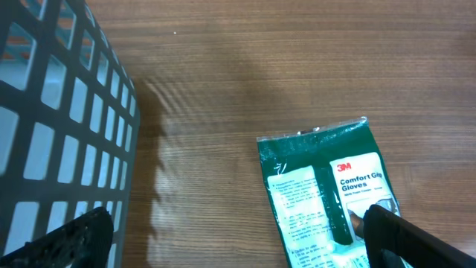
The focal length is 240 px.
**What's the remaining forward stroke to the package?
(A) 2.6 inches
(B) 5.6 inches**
(B)

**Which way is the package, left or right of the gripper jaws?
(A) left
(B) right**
(B)

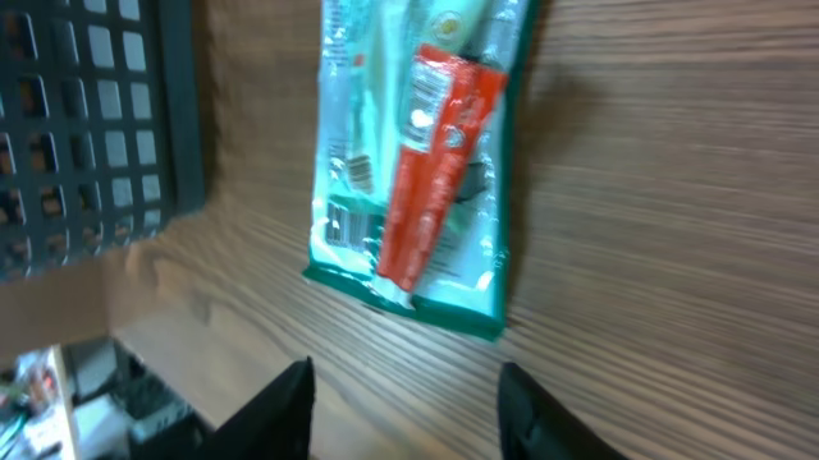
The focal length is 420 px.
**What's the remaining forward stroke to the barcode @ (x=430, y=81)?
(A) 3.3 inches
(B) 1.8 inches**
(A)

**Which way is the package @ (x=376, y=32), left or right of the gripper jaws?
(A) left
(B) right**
(A)

